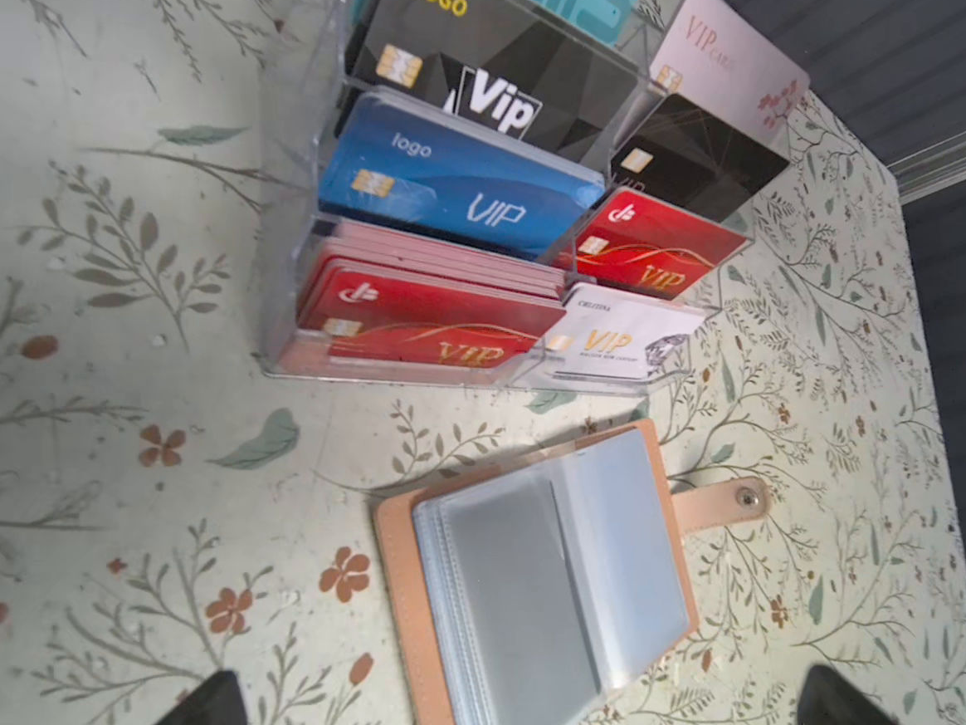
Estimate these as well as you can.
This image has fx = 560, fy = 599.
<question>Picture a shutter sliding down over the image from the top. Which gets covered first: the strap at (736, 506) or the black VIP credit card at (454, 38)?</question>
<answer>the black VIP credit card</answer>
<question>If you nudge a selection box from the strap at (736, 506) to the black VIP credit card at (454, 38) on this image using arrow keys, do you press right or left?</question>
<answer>left</answer>
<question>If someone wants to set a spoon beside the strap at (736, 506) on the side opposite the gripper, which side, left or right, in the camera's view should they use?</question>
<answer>right</answer>
